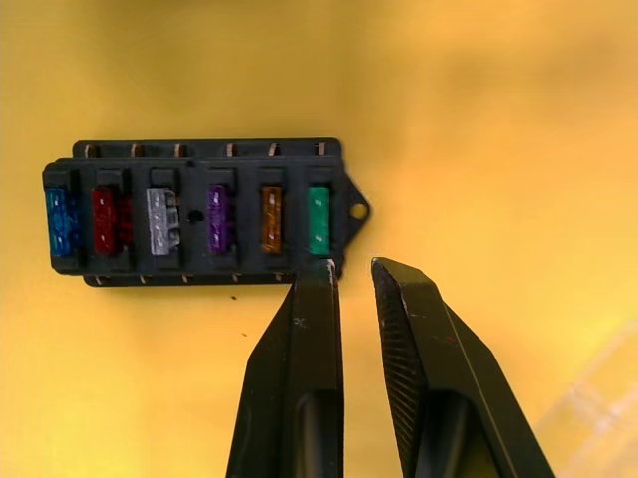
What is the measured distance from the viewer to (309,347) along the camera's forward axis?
6.5 cm

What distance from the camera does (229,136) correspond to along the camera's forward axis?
0.139 meters

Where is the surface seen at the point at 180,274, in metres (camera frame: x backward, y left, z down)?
(-0.138, 0.049, 0.013)

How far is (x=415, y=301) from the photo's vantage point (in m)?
0.074

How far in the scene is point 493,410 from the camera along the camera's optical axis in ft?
0.191

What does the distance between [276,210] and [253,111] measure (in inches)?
1.49

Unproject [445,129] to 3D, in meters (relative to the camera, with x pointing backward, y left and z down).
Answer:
(-0.138, -0.044, -0.038)

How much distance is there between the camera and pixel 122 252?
0.426 feet

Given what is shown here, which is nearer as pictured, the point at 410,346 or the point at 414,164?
the point at 410,346

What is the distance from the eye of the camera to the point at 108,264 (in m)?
0.131

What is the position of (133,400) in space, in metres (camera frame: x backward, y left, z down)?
(-0.150, 0.072, 0.063)

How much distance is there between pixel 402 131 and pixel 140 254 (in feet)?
0.329

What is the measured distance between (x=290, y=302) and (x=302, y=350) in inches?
0.61

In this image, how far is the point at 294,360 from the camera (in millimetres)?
62

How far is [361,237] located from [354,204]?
13 millimetres

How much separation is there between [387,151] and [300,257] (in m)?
0.049

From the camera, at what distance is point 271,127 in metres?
0.139

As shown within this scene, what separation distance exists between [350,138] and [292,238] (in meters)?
0.041

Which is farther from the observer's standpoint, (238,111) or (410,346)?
(238,111)

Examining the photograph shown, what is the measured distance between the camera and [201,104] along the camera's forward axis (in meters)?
0.137
